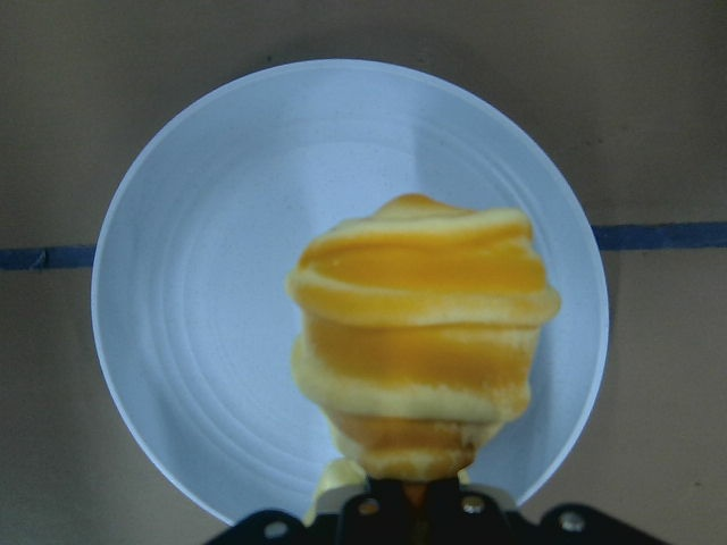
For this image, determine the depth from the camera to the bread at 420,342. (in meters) About 0.114 m.
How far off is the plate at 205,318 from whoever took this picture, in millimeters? About 232 mm.
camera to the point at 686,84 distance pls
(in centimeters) About 19.4 cm.
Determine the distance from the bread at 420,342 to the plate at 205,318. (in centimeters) About 14.4 cm.
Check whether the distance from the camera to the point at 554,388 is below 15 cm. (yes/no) No.
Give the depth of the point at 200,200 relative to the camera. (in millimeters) About 214 mm.
